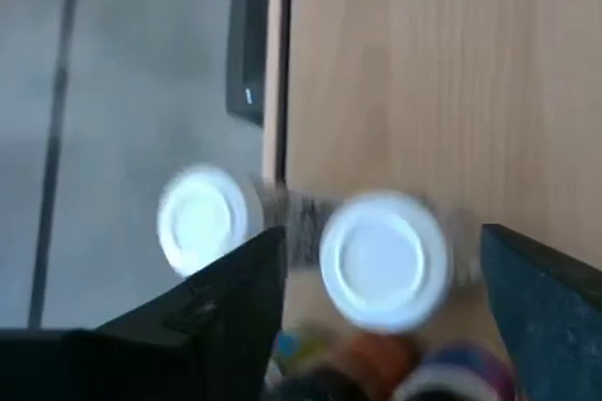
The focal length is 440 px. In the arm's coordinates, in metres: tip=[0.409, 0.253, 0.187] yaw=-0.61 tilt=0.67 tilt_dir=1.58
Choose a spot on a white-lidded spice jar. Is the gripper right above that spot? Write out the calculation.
White-lidded spice jar: at (378, 259)
Spot straight below the gripper: (426, 245)
Error right in the picture ≈ -0.017 m
Error up in the picture ≈ -0.005 m
Picture right, in the arm's axes = (cos(yaw), sin(yaw)) = (cos(-0.61), sin(-0.61)) = (0.820, -0.573)
Picture up, in the arm's axes = (-sin(yaw), cos(yaw)) = (0.573, 0.820)
Move = error right × picture right + error up × picture up = -0.017 × (0.820, -0.573) + (-0.005) × (0.573, 0.820) = (-0.017, 0.006) m
New position = tip + move = (0.409, 0.253) + (-0.017, 0.006) = (0.392, 0.259) m
Length of the move = √((-0.017)² + 0.006²) = 0.018 m
Lined up (within 0.02 m)? 0.018 < 0.02, so yes
